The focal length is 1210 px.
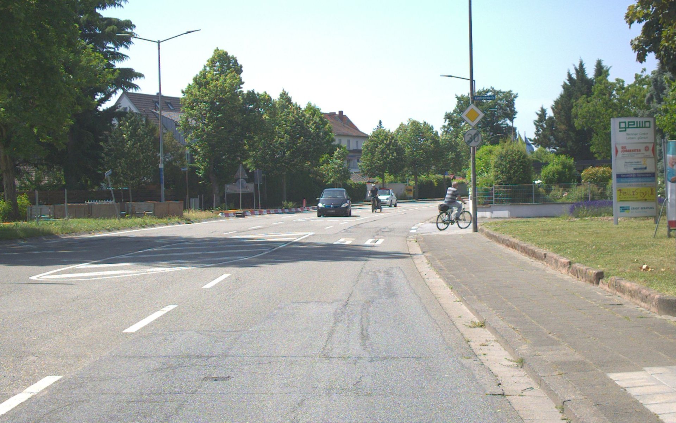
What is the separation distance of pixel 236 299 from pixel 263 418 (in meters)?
8.84

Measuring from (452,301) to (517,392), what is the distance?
7.60m

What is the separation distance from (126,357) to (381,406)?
3268 mm

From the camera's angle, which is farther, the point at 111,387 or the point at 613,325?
the point at 613,325

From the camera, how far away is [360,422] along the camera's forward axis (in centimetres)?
790

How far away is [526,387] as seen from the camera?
30.6 feet

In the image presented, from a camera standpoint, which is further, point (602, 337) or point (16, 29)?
point (16, 29)

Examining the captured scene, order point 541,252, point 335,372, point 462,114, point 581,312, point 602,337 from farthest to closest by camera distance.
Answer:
1. point 462,114
2. point 541,252
3. point 581,312
4. point 602,337
5. point 335,372

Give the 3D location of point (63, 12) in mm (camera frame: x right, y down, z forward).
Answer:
(-7820, -5536, 34659)

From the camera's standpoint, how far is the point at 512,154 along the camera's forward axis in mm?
55742

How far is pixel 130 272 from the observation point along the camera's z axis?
70.7 feet

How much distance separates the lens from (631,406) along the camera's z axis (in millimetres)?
7978

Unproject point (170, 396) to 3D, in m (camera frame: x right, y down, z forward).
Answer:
(-1.22, 1.39, 8.94)

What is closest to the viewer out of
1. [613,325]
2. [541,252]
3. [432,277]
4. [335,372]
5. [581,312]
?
[335,372]

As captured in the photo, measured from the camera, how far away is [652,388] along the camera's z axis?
8.57 m

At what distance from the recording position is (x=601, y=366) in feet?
31.8

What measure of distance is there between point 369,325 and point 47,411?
18.9 ft

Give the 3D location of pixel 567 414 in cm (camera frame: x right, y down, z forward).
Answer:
(158, 140, 822)

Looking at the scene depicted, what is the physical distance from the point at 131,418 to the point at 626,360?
422cm

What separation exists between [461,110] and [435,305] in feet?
78.9

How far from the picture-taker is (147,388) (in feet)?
29.7

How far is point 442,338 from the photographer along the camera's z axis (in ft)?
40.1

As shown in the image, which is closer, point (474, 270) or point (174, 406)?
point (174, 406)
